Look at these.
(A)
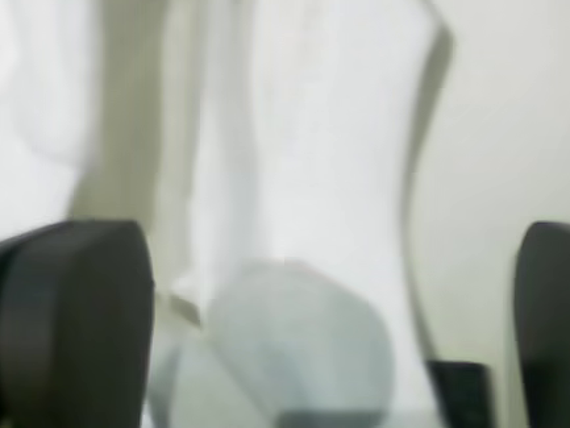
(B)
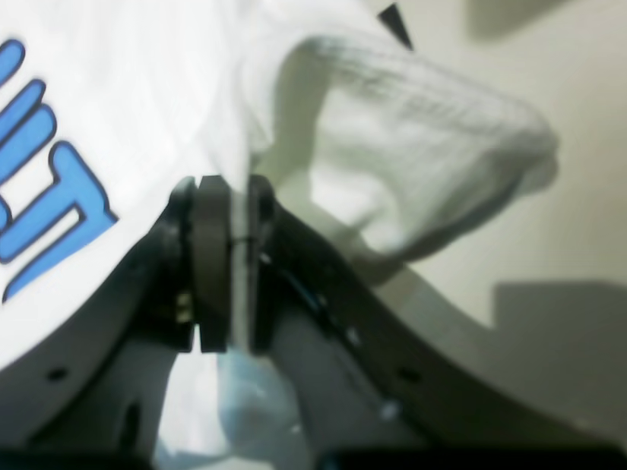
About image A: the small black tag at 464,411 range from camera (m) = 0.123
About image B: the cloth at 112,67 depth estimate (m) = 0.182
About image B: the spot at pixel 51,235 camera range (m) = 0.187
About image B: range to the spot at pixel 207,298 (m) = 0.093
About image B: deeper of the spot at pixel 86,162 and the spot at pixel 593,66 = spot at pixel 86,162
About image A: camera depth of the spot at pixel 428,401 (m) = 0.121
